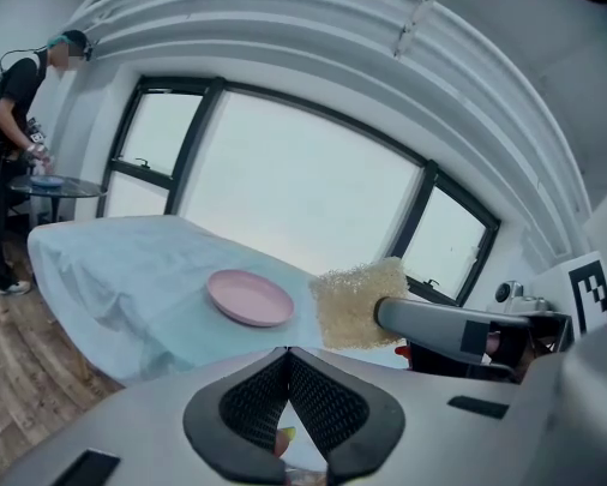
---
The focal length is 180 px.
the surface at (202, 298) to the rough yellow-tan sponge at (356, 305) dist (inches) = 15.4
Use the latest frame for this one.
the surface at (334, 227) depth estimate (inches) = 51.4
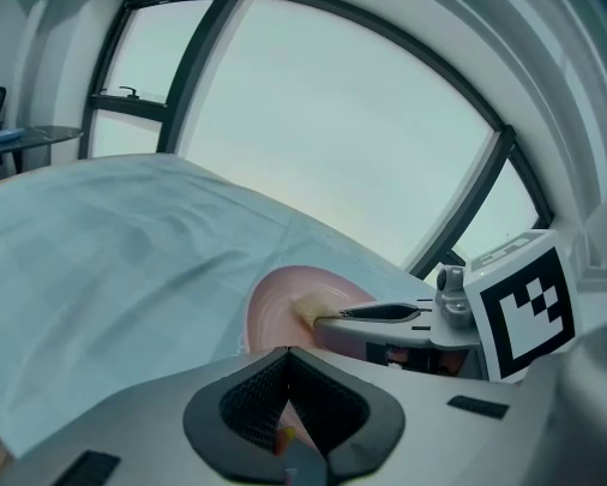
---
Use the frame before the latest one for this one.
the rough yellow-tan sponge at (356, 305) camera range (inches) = 5.4
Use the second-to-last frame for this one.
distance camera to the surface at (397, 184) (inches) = 49.7
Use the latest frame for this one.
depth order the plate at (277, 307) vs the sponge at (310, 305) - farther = plate
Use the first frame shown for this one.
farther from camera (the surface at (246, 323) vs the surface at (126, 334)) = surface at (246, 323)
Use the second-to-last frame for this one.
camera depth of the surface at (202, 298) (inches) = 15.3
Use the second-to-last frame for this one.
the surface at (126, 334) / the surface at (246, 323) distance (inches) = 10.1
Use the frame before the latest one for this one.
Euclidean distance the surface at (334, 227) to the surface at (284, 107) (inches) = 38.4
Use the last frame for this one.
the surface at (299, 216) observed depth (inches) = 24.6
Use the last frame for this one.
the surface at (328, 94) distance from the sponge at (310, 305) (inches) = 39.4
